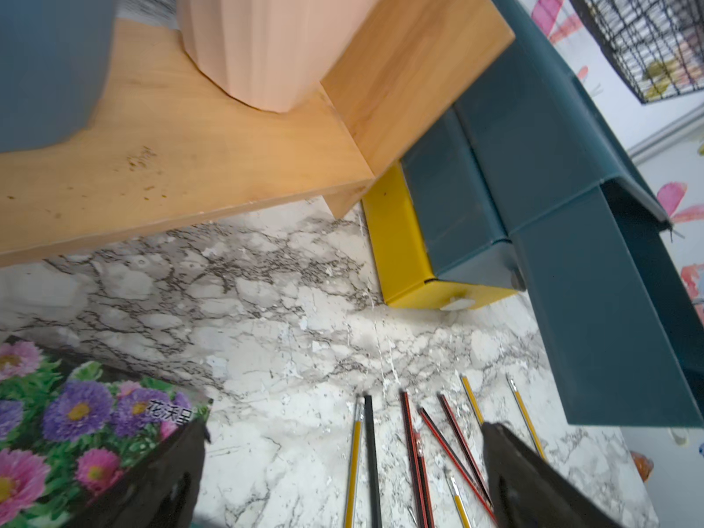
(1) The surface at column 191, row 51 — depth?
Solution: 21.2 centimetres
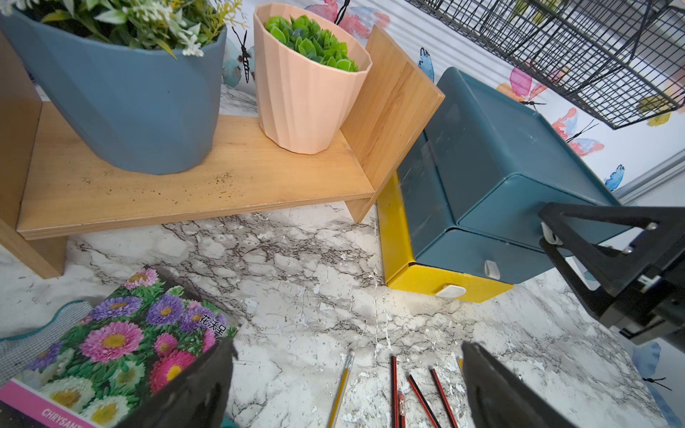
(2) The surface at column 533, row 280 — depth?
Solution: 51.0 centimetres
